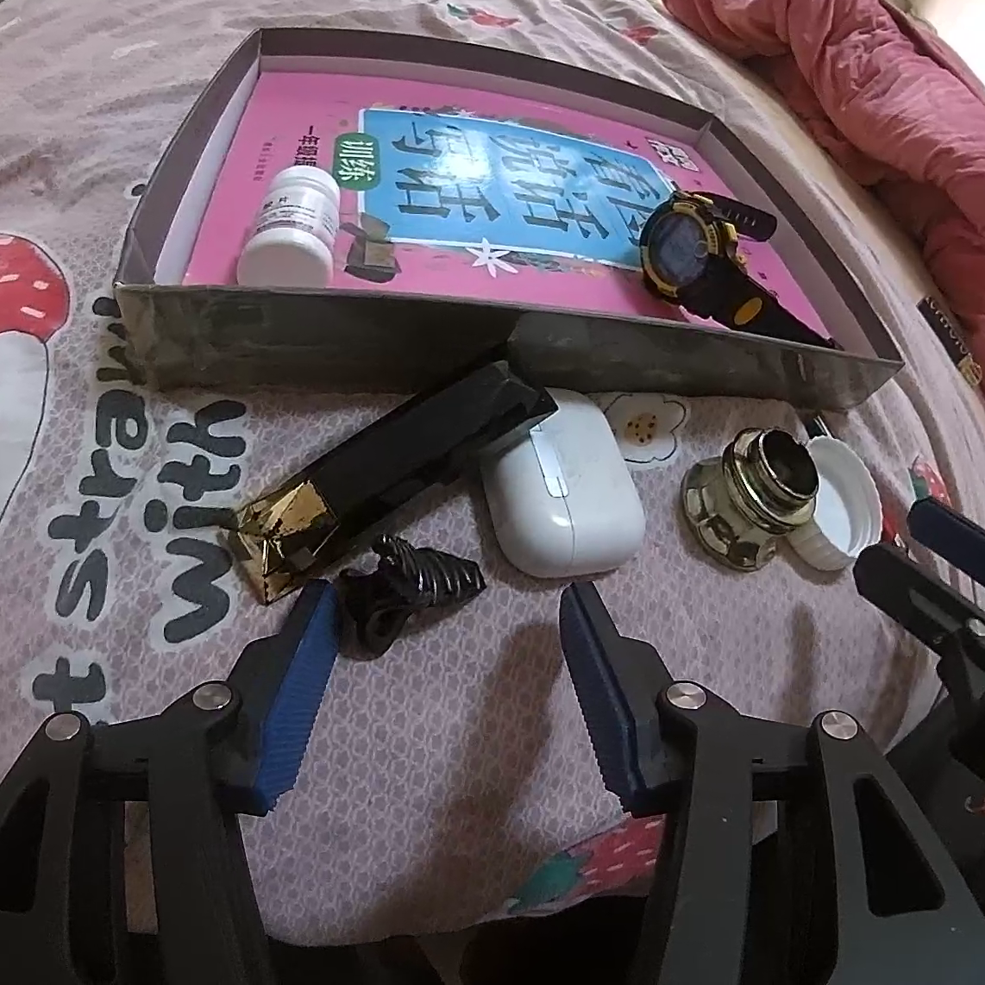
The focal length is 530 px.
Which side of the black hair clip, right or left as the camera sees it, would you poke so that it slides closer to the watch? left
Someone faces the lens and wants the pink book. Starting from the white bottle near (x=291, y=229), which way should they reach, their left or right? left
Bucketing x into two bins where bin 0 is the left half, which does the brass fitting fall in, column 0 or column 1? column 1
In a top-to-bottom list of what's in the photo, would the watch be placed after the black hair clip? no
Were the brass fitting swapped with the black hair clip, would the brass fitting move toward the right side of the frame? no
